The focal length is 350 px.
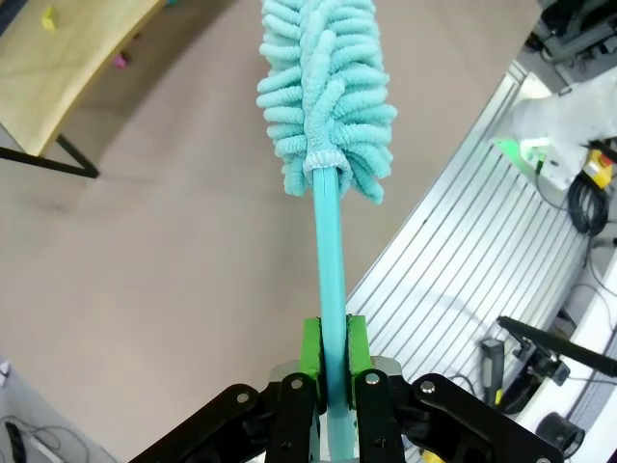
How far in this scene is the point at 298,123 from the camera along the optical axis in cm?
13.1

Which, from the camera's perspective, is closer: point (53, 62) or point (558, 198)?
point (53, 62)

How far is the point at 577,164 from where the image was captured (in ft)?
1.950

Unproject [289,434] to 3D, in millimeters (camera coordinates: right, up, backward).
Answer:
(-6, -52, -83)

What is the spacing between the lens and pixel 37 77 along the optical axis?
0.274m

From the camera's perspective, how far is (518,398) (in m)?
0.662

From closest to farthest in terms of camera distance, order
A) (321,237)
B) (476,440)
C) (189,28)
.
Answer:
(476,440), (321,237), (189,28)

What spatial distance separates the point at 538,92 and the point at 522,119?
12.5 centimetres

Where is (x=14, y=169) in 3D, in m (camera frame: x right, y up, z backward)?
(-0.495, 0.113, -0.420)

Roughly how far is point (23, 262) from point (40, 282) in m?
0.047

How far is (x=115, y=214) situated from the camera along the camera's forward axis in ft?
1.470

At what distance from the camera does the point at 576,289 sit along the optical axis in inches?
27.01

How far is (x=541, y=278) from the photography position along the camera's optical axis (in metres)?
0.688

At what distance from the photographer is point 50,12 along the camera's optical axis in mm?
267

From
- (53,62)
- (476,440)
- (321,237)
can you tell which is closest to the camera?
(476,440)

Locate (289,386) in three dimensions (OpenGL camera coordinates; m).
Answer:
(-0.007, -0.046, -0.103)

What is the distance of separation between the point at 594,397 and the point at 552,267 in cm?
36.2

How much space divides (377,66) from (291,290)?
1.265 feet

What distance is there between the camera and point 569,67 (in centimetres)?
148.5

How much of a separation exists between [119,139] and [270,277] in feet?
0.986

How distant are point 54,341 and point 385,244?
55.1cm

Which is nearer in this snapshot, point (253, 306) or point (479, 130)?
point (253, 306)

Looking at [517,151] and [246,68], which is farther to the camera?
[517,151]
